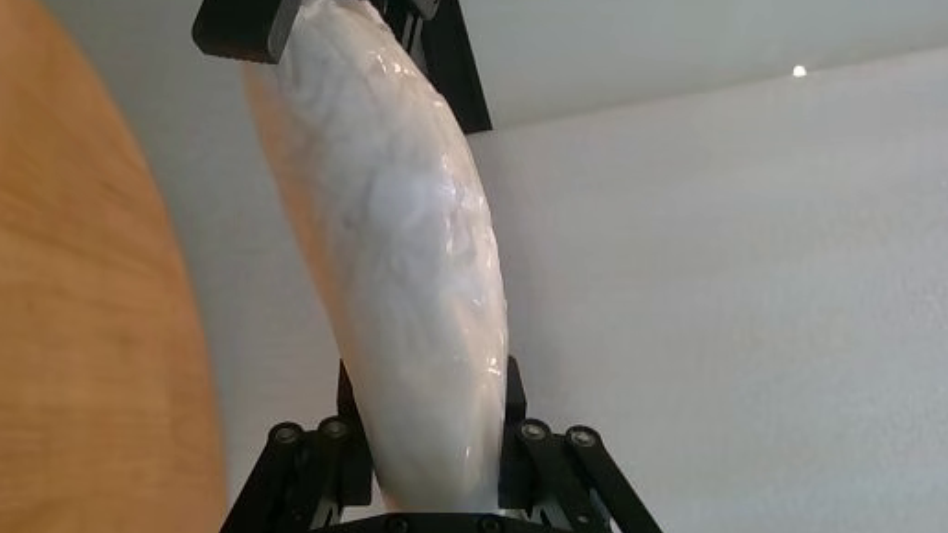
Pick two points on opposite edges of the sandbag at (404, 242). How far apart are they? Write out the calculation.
Real span ≈ 4.0 cm
Edges: (313, 274), (488, 213)
Span in the image = sqrt((488 - 313)^2 + (274 - 213)^2) = 185 px
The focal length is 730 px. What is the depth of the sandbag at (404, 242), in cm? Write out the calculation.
Distance = focal length * real span / span in the image = 730 * 4.0 / 185 = 15.8 cm
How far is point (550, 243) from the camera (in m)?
0.677
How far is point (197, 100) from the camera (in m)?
0.854
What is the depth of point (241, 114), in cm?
83.3
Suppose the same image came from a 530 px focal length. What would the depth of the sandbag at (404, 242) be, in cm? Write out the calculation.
Distance = focal length * real span / span in the image = 530 * 4.0 / 185 = 11.5 cm
